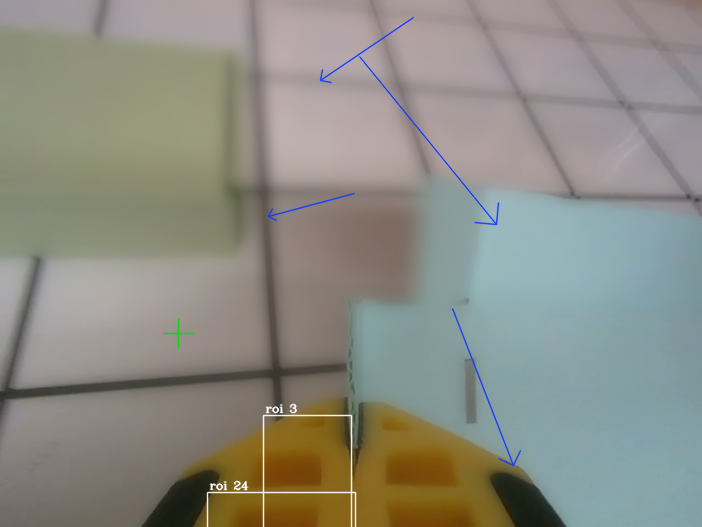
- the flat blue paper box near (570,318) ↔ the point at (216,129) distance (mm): 176
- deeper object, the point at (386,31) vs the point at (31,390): point at (386,31)
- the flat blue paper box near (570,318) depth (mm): 182
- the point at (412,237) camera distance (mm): 237
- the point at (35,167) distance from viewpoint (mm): 167
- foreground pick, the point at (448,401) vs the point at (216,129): point at (448,401)
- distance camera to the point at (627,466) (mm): 171
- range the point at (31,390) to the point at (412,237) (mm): 183
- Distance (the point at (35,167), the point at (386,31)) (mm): 277
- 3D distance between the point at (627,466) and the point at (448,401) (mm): 89
